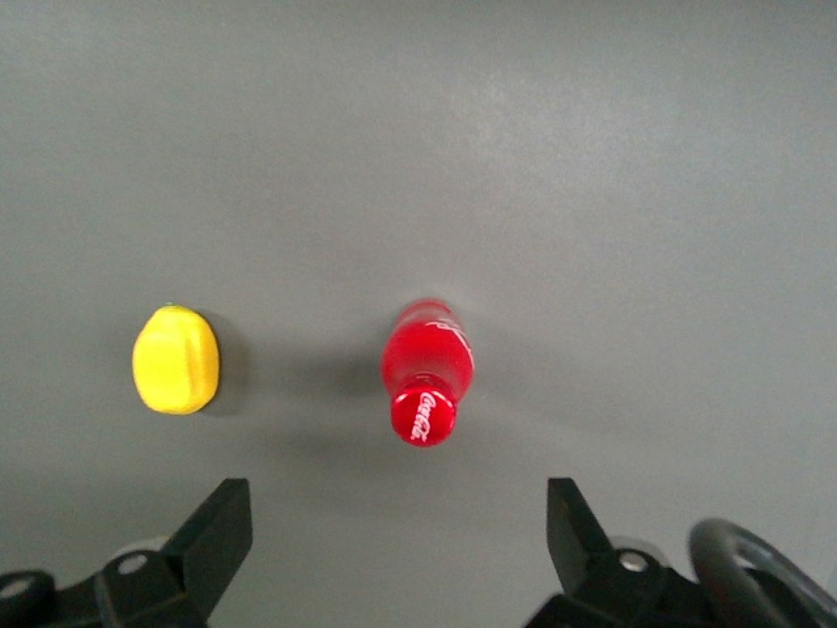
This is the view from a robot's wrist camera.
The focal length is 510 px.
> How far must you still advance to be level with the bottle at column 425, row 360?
About 80 mm.
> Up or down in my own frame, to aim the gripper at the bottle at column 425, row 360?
Up.
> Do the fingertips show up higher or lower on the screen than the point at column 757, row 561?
Higher.
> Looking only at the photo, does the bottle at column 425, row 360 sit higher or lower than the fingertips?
Higher.
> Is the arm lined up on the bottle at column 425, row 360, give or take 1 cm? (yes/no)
no
